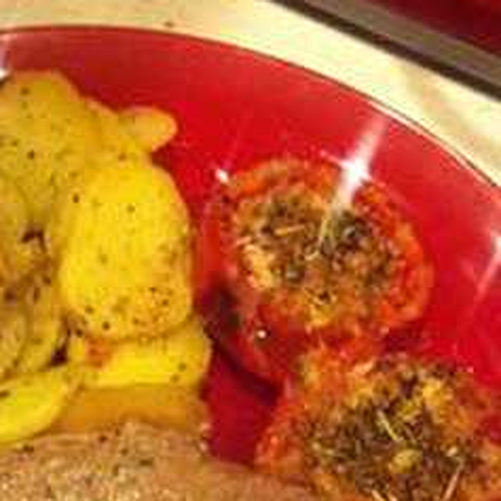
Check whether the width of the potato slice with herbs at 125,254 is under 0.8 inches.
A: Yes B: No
B
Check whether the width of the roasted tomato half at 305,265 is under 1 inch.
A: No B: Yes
A
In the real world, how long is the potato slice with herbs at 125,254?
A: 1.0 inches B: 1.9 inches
B
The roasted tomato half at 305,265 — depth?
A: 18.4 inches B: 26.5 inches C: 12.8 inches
B
